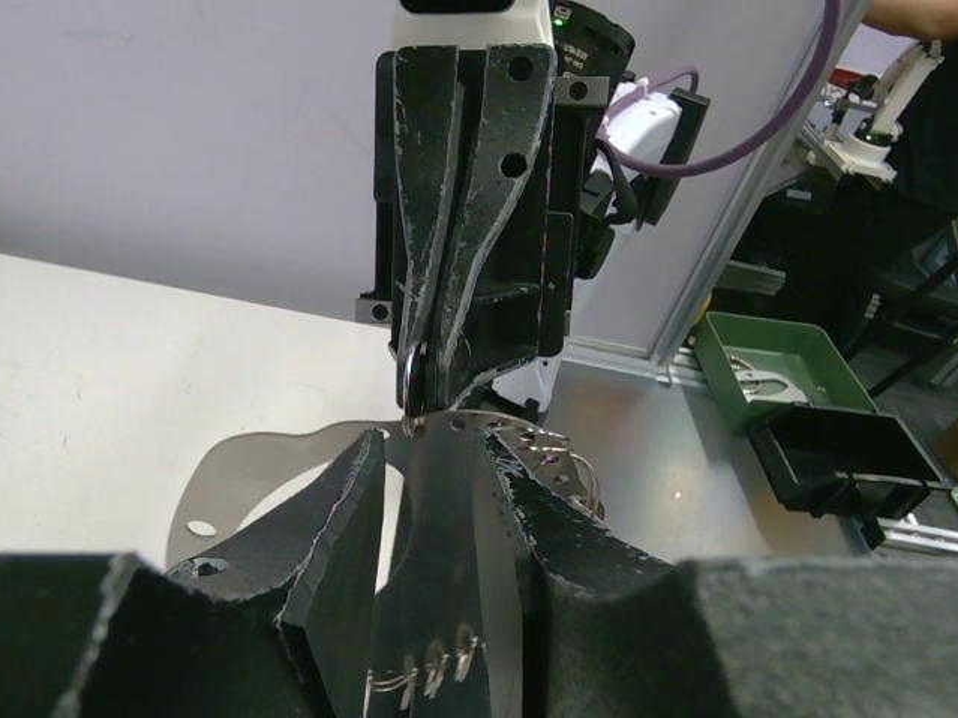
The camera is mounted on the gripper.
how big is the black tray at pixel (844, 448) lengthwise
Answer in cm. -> 18.8 cm.
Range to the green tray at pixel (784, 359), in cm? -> 97.6 cm.
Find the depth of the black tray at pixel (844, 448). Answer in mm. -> 813 mm.
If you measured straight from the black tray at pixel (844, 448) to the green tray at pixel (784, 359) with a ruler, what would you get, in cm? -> 20.0 cm.
